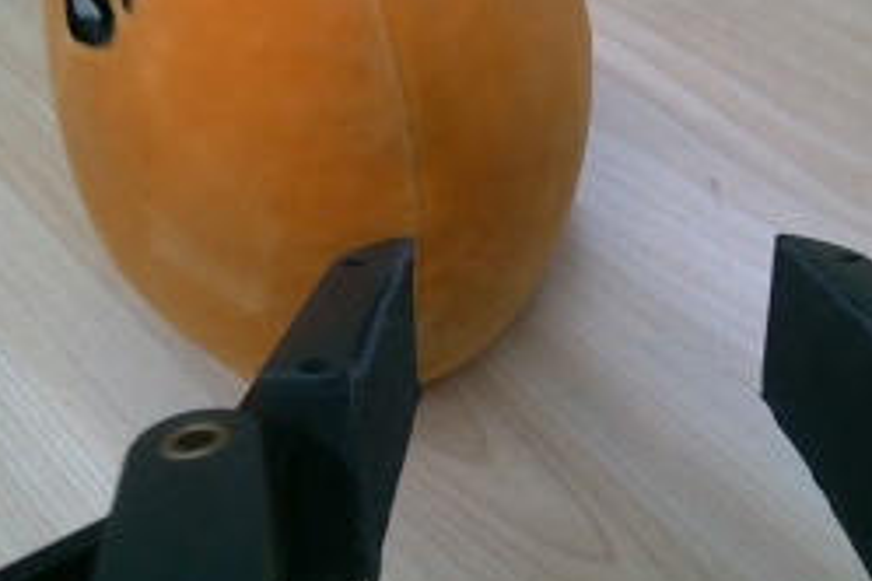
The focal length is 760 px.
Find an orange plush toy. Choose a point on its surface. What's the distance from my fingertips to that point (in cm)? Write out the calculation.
Where the fingertips would meet: at (587, 282), depth ≈ 11.2 cm
Orange plush toy: at (320, 29), depth ≈ 9.4 cm
Forward = object depth - fingertip depth = 9.4 - 11.2 = -1.8 cm
Right of the fingertips ≈ -3.4 cm
Down from the fingertips ≈ -3.2 cm
Straight-line distance = sqrt(forward^2 + right^2 + down^2) = sqrt((-1.8)^2 + (-3.4)^2 + (-3.2)^2) = 5.0 cm
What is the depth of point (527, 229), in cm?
15.4
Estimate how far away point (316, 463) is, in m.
0.070
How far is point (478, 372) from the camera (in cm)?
20.5
